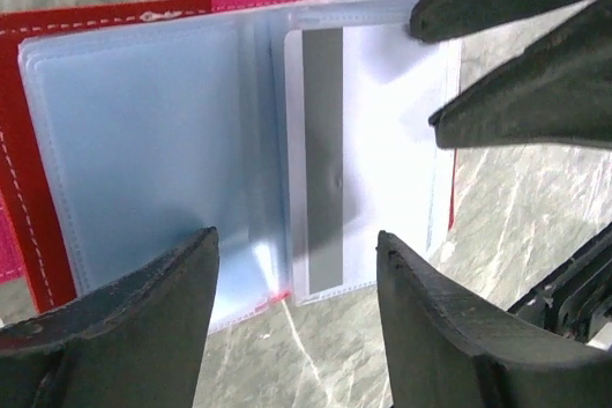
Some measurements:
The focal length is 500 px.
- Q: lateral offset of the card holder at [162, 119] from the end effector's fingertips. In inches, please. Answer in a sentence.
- To line the gripper up with the card holder at [162, 119], it needs to move 1.3 inches to the left.
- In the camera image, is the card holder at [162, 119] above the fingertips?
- Yes.
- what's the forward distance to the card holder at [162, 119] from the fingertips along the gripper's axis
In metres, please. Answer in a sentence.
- Ignoring sideways offset, the card holder at [162, 119] is ahead of the fingertips along the gripper's pointing direction by 0.010 metres.
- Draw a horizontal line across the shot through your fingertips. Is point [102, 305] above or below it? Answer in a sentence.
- Point [102, 305] appears below the fingertips in the shot.
